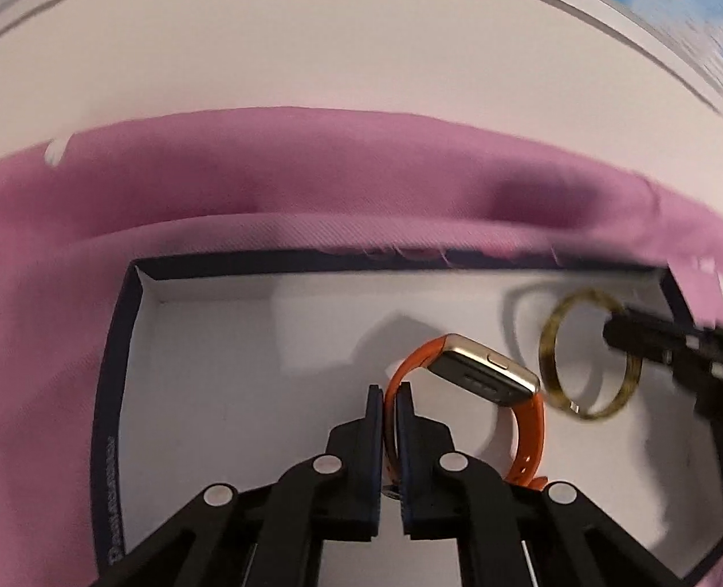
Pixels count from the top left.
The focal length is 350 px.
[request] Which is closer to the camera if you compare the spot at pixel (254, 465) and the spot at pixel (377, 195)? Format: JSON
[reply] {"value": "spot at pixel (254, 465)"}
[request] Distance from the spot at pixel (616, 448) to the spot at pixel (437, 174)? Report lengths in mm. Format: JSON
[reply] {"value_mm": 181}
[request] Is the spot at pixel (437, 174) or is the spot at pixel (616, 448) the farther one from the camera? Format: JSON
[reply] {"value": "spot at pixel (437, 174)"}
[request] I want to know how far the spot at pixel (655, 440) is from the camera. Report lengths in mm. Format: JSON
[reply] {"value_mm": 133}
